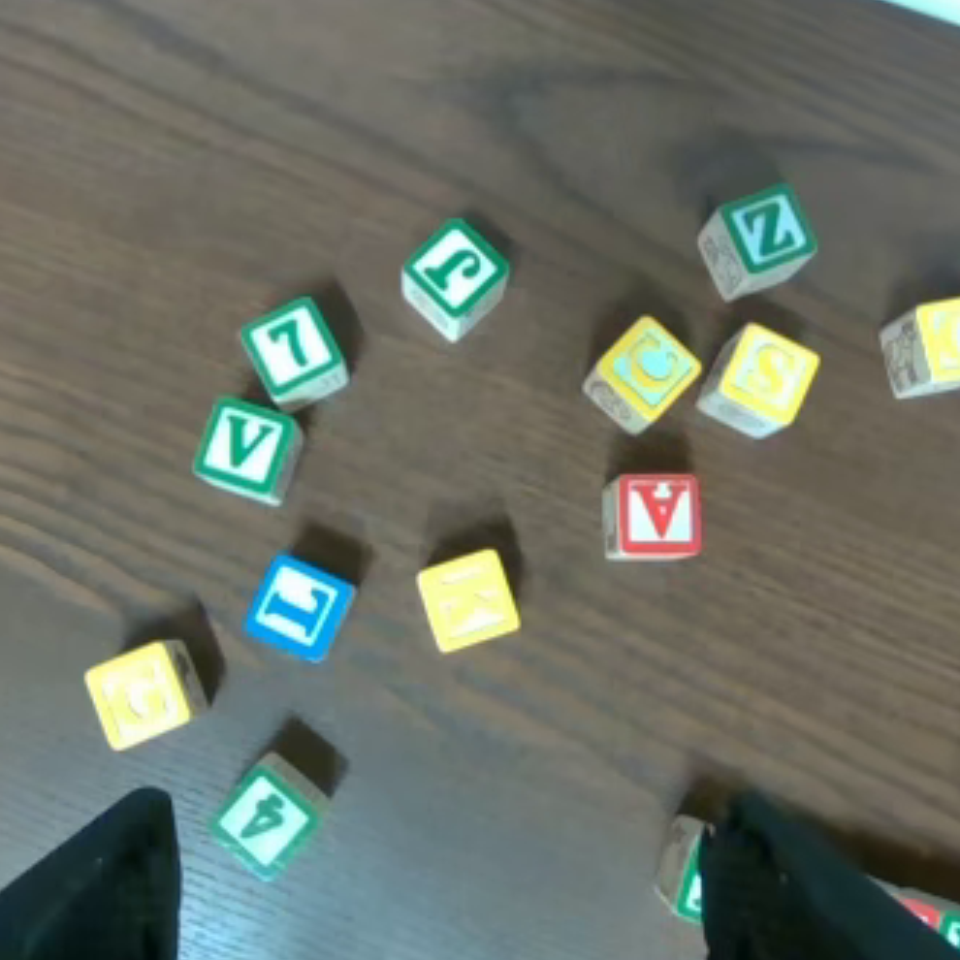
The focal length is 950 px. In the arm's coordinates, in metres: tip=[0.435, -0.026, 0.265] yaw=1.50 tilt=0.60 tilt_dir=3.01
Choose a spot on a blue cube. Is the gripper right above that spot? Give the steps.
Blue cube: pixel (301, 606)
Going straight down, the gripper lands at: (402, 697)
Error right in the picture ≈ -0.037 m
Error up in the picture ≈ 0.033 m
Picture right, in the arm's axes = (cos(yaw), sin(yaw)) = (cos(1.50), sin(1.50)) = (0.071, 0.997)
Picture up, in the arm's axes = (-sin(yaw), cos(yaw)) = (-0.997, 0.071)
Move = error right * picture right + error up * picture up = -0.037 * (0.071, 0.997) + 0.033 * (-0.997, 0.071) = (-0.036, -0.035) m
Target = tip + move = (0.435, -0.026) + (-0.036, -0.035) = (0.399, -0.061) m
Length of the move = sqrt((-0.036)^2 + (-0.035)^2) = 0.050 m
Lined up (within 0.02 m)? 0.050 >= 0.02, so no
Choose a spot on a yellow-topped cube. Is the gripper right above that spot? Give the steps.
Yellow-topped cube: pixel (469, 600)
Going straight down, the gripper lands at: (402, 697)
Error right in the picture ≈ 0.023 m
Error up in the picture ≈ 0.036 m
Picture right, in the arm's axes = (cos(yaw), sin(yaw)) = (cos(1.50), sin(1.50)) = (0.071, 0.997)
Picture up, in the arm's axes = (-sin(yaw), cos(yaw)) = (-0.997, 0.071)
Move = error right * picture right + error up * picture up = 0.023 * (0.071, 0.997) + 0.036 * (-0.997, 0.071) = (-0.034, 0.025) m
Target = tip + move = (0.435, -0.026) + (-0.034, 0.025) = (0.401, -0.001) m
Length of the move = sqrt((-0.034)^2 + 0.025^2) = 0.042 m
Lined up (within 0.02 m)? 0.042 >= 0.02, so no
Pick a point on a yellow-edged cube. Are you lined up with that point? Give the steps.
Yellow-edged cube: pixel (760, 379)
Going straight down, the gripper lands at: (402, 697)
Error right in the picture ≈ 0.130 m
Error up in the picture ≈ 0.118 m
Picture right, in the arm's axes = (cos(yaw), sin(yaw)) = (cos(1.50), sin(1.50)) = (0.071, 0.997)
Picture up, in the arm's axes = (-sin(yaw), cos(yaw)) = (-0.997, 0.071)
Move = error right * picture right + error up * picture up = 0.130 * (0.071, 0.997) + 0.118 * (-0.997, 0.071) = (-0.108, 0.138) m
Target = tip + move = (0.435, -0.026) + (-0.108, 0.138) = (0.327, 0.112) m
Length of the move = sqrt((-0.108)^2 + 0.138^2) = 0.175 m
Lined up (within 0.02 m)? 0.175 >= 0.02, so no
